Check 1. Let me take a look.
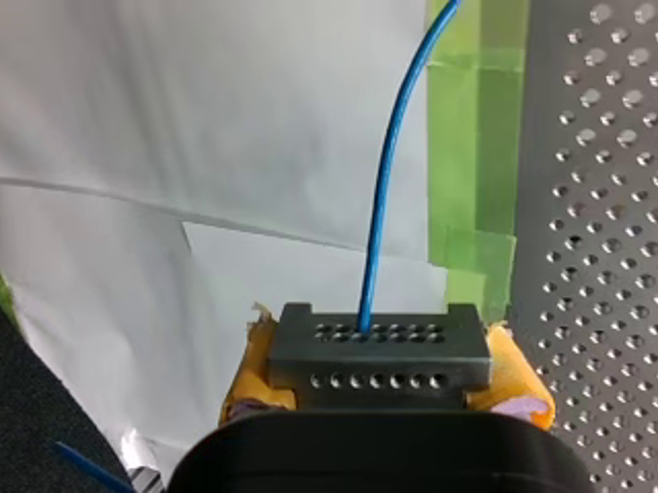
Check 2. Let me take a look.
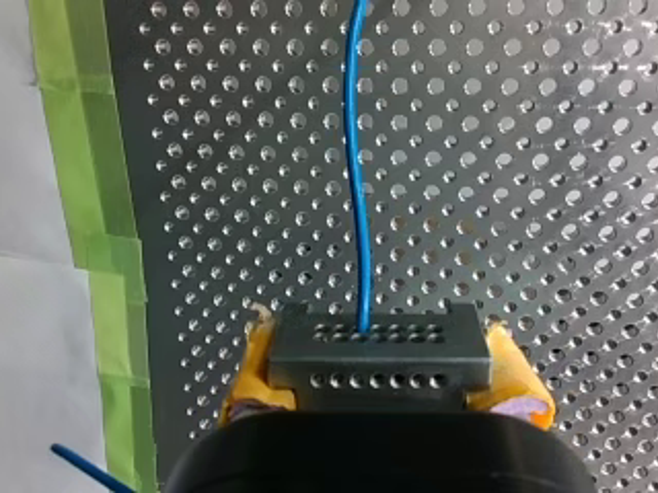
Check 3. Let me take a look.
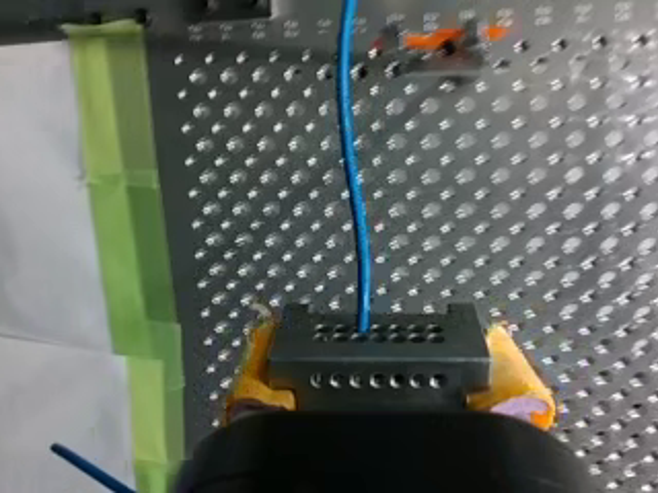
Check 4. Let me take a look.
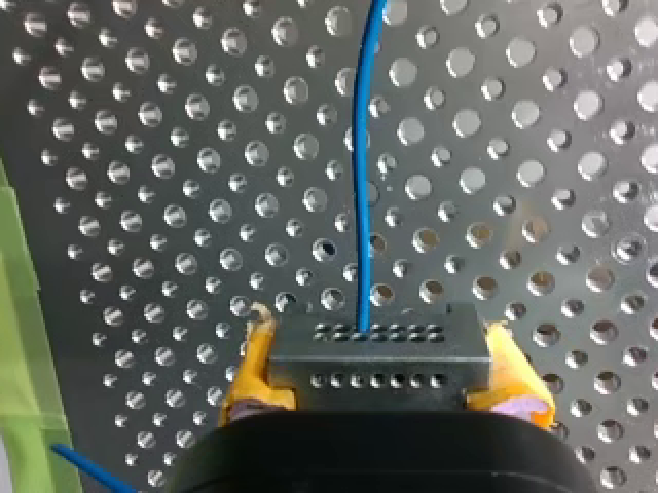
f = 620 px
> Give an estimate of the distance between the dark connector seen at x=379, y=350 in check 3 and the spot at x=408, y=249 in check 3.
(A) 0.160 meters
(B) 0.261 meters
B
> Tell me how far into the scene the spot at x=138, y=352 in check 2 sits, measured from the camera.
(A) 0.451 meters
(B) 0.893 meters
A
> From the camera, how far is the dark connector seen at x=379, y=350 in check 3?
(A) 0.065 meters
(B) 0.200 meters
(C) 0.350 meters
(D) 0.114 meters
D
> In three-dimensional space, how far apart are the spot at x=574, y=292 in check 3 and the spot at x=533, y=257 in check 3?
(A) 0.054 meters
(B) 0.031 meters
B
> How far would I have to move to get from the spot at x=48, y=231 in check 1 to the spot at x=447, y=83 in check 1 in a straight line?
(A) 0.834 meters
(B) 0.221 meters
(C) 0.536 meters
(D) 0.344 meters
D
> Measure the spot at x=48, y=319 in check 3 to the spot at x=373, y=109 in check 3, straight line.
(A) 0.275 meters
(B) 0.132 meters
A
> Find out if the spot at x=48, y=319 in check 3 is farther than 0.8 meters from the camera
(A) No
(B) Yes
A
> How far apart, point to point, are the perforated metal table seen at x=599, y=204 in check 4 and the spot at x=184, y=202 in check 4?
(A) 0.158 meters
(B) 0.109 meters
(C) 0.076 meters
A
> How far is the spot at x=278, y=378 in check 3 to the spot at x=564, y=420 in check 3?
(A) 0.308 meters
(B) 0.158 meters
A
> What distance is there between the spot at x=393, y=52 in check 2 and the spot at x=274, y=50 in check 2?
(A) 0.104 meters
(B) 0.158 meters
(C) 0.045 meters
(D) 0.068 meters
D
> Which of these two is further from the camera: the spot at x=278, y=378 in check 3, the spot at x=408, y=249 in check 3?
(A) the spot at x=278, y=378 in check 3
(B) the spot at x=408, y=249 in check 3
B
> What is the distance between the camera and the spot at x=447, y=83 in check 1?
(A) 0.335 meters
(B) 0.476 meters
A
